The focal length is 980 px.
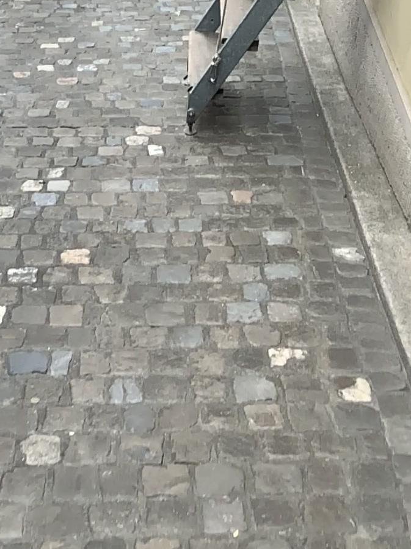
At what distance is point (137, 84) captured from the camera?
13.8 ft

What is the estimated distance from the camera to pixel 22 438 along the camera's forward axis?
2.14 metres

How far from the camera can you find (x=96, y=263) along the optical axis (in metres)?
2.83

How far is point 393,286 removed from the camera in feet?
8.97

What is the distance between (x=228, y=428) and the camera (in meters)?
2.21

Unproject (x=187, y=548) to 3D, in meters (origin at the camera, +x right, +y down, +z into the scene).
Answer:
(-0.04, 0.50, 1.90)

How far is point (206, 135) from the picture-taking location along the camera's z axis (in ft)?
12.1

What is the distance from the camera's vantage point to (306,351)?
98.2 inches

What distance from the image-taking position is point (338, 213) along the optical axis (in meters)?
3.17

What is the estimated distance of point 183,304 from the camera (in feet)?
8.71

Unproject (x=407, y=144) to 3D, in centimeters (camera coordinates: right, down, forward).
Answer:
(63, -40, 306)

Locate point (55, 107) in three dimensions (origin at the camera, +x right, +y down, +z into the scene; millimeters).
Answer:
(-612, -674, 3918)
